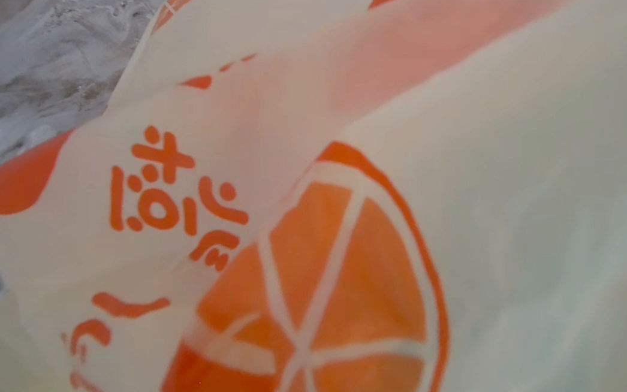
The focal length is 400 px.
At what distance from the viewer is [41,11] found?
24.8 cm

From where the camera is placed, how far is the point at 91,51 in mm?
251

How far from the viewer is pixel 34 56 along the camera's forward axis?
0.240m

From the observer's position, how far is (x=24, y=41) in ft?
0.790

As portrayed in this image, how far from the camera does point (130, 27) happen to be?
262mm
